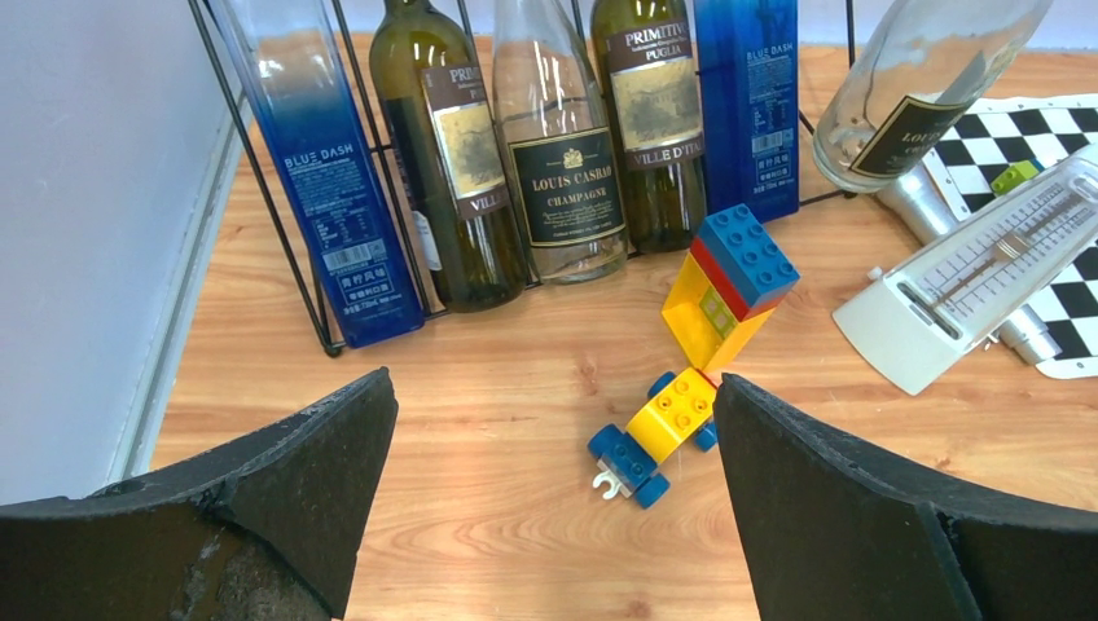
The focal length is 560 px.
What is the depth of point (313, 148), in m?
0.353
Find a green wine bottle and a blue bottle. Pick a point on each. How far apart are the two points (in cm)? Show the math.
Green wine bottle: pixel (425, 67), depth ≈ 36.6 cm
Blue bottle: pixel (276, 32), depth ≈ 33.4 cm
Gap in the image plane ≈ 8.3 cm
Depth gap = 36.6 - 33.4 = 3.2 cm
Straight-line distance = √(gap in the image plane² + depth gap²) = √(8.3² + 3.2²) = 8.9 cm
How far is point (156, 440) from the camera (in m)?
0.411
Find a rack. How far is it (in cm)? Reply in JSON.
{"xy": [333, 346], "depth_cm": 44.1}
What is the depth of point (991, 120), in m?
0.619
